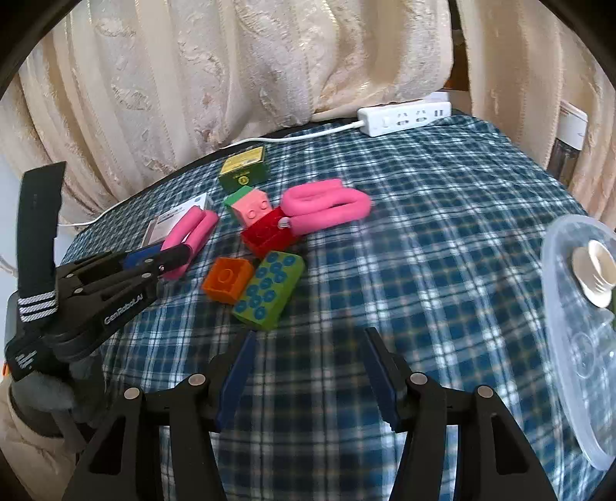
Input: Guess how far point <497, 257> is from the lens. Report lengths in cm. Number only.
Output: 14.5
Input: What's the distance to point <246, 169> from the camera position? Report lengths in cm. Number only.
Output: 27.4
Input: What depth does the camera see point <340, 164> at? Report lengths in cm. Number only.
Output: 27.5
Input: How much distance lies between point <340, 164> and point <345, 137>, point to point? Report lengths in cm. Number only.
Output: 10.2
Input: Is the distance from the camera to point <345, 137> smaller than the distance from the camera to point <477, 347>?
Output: Nope.
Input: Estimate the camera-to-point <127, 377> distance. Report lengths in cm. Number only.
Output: 15.7
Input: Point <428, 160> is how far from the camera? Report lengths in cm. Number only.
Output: 24.6
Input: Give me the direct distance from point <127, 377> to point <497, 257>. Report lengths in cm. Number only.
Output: 33.8
